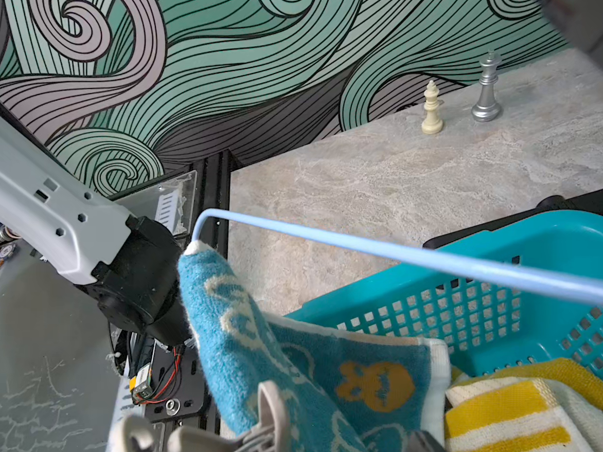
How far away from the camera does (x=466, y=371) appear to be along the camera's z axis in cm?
29.4

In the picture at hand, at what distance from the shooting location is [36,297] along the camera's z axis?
518 mm

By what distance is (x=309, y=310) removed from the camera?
0.252 metres

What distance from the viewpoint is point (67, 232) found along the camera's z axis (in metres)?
0.250

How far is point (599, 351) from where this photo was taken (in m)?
0.246

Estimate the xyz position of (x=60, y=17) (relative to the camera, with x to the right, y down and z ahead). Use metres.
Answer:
(-0.309, -0.247, 0.434)

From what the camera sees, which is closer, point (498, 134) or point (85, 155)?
point (498, 134)

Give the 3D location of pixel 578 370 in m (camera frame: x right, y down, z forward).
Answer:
(0.182, 0.090, 0.242)

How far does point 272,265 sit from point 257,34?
29.8 cm

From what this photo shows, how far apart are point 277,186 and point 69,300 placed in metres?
0.355

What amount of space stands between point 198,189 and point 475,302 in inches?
16.66

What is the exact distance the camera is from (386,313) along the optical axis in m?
0.260

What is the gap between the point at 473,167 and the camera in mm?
433

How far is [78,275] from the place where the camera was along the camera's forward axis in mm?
262

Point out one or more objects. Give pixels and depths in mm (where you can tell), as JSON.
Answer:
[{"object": "teal-blue bunny towel", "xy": [302, 350], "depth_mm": 234}, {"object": "pale clothespin", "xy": [211, 447]}, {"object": "yellow-and-white striped towel", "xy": [527, 437], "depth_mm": 188}]

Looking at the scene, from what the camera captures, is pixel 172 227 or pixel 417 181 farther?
pixel 172 227

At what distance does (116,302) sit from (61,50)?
375mm

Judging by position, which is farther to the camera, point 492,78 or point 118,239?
point 492,78
